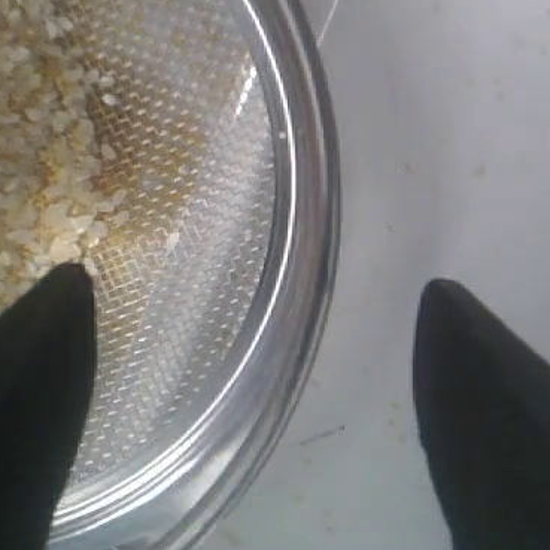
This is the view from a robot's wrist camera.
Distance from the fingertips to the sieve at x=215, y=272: 0.087 metres.
